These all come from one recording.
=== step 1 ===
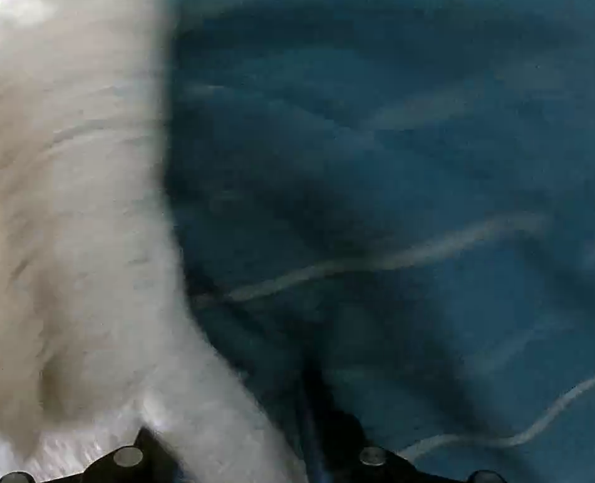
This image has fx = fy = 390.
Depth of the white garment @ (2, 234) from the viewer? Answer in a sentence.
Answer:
The white garment @ (2, 234) sits about 10 cm away.
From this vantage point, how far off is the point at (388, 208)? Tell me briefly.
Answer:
12 cm or so.
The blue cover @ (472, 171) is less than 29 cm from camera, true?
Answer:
Yes
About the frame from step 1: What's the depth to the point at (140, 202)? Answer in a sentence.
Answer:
Its depth is about 11 cm.
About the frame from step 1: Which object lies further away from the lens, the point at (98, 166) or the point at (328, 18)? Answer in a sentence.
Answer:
My answer is the point at (328, 18).
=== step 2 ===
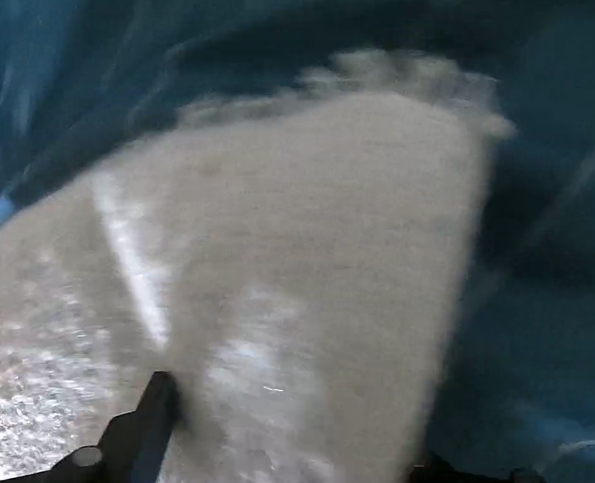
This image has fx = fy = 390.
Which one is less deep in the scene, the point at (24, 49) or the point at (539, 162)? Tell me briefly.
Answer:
Going with the point at (539, 162).
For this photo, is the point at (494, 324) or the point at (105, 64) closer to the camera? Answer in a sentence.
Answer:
I'd say the point at (494, 324).
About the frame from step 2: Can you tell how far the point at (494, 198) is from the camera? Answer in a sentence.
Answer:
Its depth is about 10 cm.
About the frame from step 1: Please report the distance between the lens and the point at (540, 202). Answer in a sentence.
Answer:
It's 12 cm away.
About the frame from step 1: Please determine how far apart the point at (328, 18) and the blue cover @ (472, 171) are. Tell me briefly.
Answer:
Roughly 7 cm.
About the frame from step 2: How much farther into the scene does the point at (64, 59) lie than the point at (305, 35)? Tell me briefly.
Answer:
About 3 cm further away.
